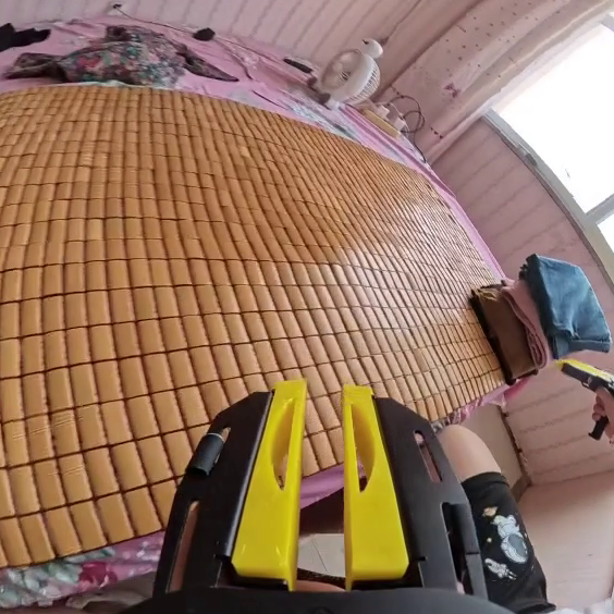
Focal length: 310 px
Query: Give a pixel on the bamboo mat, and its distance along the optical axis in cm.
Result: (109, 284), 31.5 centimeters
